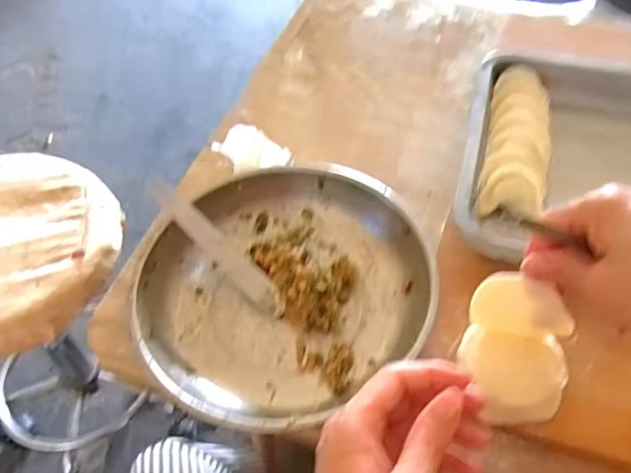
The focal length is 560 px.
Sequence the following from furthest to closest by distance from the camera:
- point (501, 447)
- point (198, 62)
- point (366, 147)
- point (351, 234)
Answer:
1. point (198, 62)
2. point (366, 147)
3. point (351, 234)
4. point (501, 447)

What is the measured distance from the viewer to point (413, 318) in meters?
0.420

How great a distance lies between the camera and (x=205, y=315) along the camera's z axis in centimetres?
45.5

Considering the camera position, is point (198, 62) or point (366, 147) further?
point (198, 62)

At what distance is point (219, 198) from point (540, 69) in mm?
335

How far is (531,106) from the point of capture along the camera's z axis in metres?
0.520

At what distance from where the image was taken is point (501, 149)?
492mm

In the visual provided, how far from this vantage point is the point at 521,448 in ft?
1.243

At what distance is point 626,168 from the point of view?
0.511 meters

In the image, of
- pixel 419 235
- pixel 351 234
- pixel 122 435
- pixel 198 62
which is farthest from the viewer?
pixel 198 62

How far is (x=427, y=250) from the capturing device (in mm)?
431

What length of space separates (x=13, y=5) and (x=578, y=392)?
1.886 metres

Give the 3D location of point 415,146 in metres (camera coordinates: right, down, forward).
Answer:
(0.102, -0.092, 0.564)

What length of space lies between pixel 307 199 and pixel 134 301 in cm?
17.0

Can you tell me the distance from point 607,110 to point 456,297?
0.273m

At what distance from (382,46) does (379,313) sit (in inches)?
14.05

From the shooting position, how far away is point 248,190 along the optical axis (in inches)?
19.50

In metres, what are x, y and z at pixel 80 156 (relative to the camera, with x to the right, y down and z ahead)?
(-0.597, -0.206, 1.480)

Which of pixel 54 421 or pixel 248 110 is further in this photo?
pixel 54 421

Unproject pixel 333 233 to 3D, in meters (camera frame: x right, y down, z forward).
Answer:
(0.017, -0.003, 0.495)

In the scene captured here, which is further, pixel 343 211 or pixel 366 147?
pixel 366 147

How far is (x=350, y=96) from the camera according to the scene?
611mm

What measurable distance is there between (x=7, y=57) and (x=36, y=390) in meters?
1.091
